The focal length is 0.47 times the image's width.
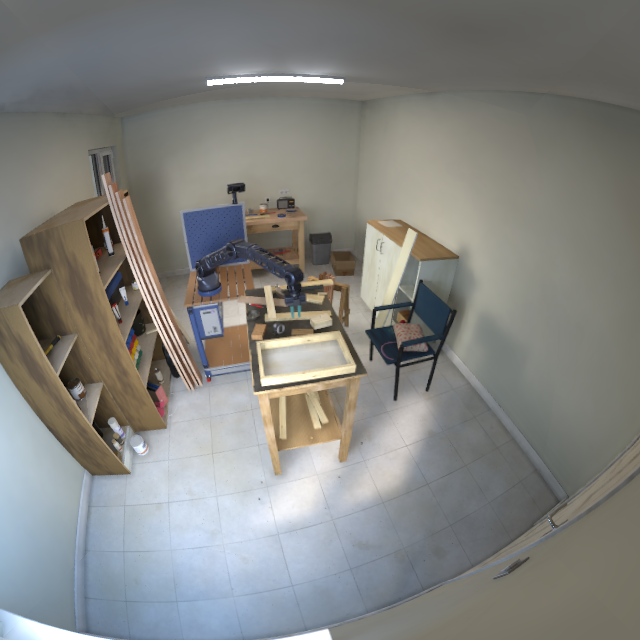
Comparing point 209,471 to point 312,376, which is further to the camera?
point 209,471

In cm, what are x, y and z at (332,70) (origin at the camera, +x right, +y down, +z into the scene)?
(9.9, -197.1, 183.1)

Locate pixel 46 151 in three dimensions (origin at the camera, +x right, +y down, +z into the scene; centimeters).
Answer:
(-210.5, -129.7, 139.2)

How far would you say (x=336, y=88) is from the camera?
268.6 cm

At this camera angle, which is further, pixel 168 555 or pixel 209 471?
pixel 209 471

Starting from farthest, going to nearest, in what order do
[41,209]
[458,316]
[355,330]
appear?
[355,330] → [458,316] → [41,209]

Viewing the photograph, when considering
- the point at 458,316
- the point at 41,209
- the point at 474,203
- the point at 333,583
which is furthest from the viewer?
the point at 458,316

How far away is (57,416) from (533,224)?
3372mm

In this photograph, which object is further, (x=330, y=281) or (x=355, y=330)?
(x=355, y=330)

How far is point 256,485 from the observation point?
1834 millimetres

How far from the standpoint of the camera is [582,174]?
1.199m

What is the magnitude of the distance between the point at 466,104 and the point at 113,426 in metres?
3.845

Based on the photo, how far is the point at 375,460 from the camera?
2.018 m

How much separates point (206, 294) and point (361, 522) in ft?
6.426

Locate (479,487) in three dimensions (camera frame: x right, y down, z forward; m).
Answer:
(1.159, 1.217, 1.761)

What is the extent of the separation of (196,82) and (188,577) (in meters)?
3.656

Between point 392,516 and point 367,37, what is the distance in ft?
9.083

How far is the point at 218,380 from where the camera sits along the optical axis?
264.0cm

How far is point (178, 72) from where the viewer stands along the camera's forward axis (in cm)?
146.4

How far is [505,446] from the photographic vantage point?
6.640 ft

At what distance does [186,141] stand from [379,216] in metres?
2.875

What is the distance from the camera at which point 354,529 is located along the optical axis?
1588 millimetres

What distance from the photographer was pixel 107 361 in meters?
1.663
